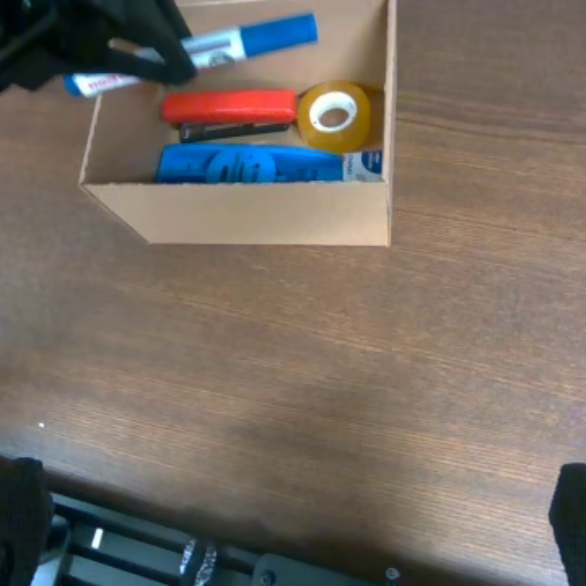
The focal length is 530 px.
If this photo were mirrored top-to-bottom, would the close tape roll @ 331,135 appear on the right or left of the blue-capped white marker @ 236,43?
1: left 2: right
2
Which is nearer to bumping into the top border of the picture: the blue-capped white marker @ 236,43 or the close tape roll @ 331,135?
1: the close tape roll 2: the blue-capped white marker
2
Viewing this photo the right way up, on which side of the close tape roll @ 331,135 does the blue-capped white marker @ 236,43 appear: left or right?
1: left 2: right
1
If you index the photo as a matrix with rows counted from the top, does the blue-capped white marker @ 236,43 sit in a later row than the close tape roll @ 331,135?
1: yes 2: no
2
